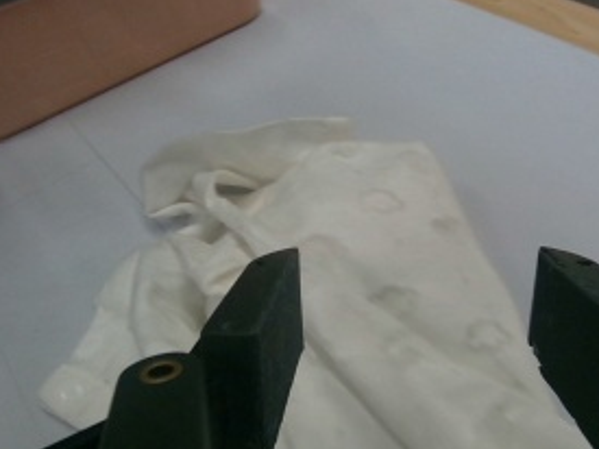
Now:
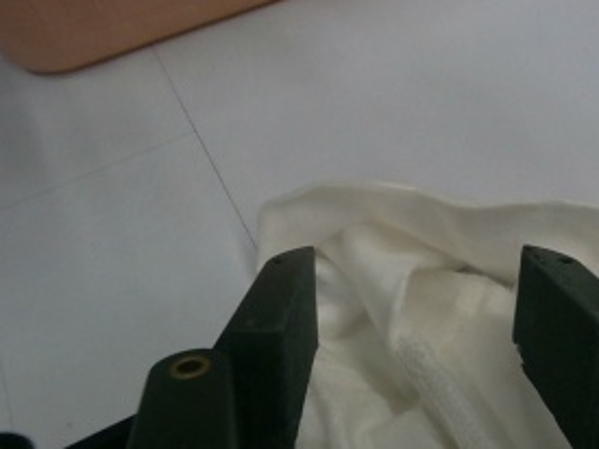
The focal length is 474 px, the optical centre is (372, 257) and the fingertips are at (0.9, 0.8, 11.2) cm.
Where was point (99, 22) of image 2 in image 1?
[21, 100]
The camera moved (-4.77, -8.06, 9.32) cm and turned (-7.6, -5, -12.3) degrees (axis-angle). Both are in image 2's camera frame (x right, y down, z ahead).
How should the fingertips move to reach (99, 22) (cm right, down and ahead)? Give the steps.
Match in image 1: (21, 100)
Lens distortion: small
With the camera's turn undone = (21, 100) rotated by (7.6, 5, 12.3) degrees = (109, -31)
Parallax in y = -31 − 22 = -53 px
Pixels from centre = -31 − 257 = -288 px
Depth = (focal length × move down − pixels from centre × move ahead) ÷ parallax = (474 × (-8.06) − (-288) × 9.32) ÷ (-53) = (-3820.44 − (-2684.16)) ÷ (-53) = -1136.28 ÷ (-53) = 21.4 cm
Right of the camera ≈ -12.4 cm
Down from the camera ≈ -10.7 cm
From the fingertips = (right, down, depth) − fingertips = (-12.4, -10.7, 21.4) − (0.9, 0.8, 11.2) = (-13.3, -11.5, 10.2) cm
Between the fingers? no
